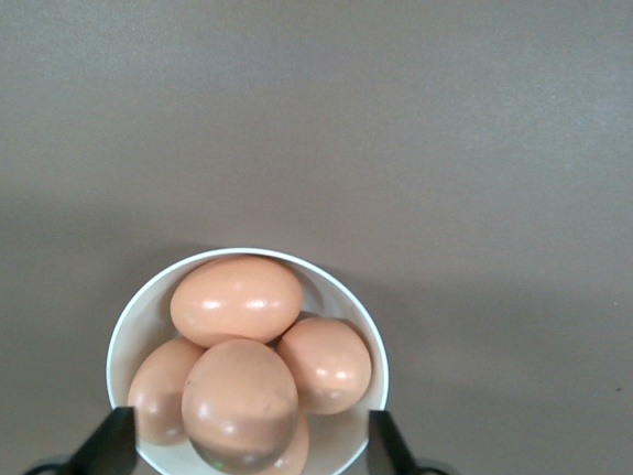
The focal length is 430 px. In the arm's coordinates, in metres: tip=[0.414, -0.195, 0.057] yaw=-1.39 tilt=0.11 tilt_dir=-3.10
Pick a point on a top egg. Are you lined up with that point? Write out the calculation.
Top egg: at (240, 405)
Where the gripper would land: (255, 421)
Error right in the image ≈ -0.005 m
Error up in the image ≈ 0.011 m
Image right, in the arm's axes = (cos(yaw), sin(yaw)) = (cos(-1.39), sin(-1.39)) = (0.180, -0.984)
Image up, in the arm's axes = (-sin(yaw), cos(yaw)) = (0.984, 0.180)
Move = error right * image right + error up * image up = -0.005 * (0.180, -0.984) + 0.011 * (0.984, 0.180) = (0.010, 0.007) m
Goal = tip + move = (0.414, -0.195) + (0.010, 0.007) = (0.424, -0.188) m
Length of the move = sqrt(0.010^2 + 0.007^2) = 0.012 m
Lined up (within 0.02 m)? 0.012 < 0.02, so yes
